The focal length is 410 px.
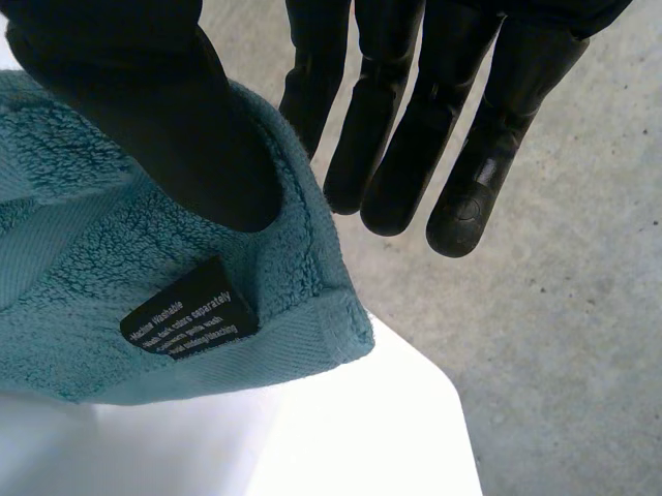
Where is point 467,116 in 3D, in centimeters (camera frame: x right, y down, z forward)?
(20.5, -18.9, 59.7)

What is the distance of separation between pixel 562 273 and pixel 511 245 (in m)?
0.09

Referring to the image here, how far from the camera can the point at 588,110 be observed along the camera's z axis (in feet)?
1.87

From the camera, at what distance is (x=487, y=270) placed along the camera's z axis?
2.125 ft

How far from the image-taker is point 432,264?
66.0 centimetres

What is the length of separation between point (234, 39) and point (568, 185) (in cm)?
55.3

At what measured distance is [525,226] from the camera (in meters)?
0.62

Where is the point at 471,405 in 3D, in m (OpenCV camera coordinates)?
(0.250, 0.281, 0.706)

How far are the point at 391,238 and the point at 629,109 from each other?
37.7 cm

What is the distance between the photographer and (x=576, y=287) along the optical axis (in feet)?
2.07

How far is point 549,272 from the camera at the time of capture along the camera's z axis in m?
0.63

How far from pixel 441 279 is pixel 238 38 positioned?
49.7 cm

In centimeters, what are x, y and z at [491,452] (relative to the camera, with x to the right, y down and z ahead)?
(29.3, 37.0, 72.0)

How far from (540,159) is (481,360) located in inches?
13.24

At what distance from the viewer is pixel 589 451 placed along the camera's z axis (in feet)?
2.26

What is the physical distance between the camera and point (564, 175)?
596 mm

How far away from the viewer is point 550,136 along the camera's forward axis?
58.7 cm

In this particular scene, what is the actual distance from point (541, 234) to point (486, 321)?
16.5 centimetres
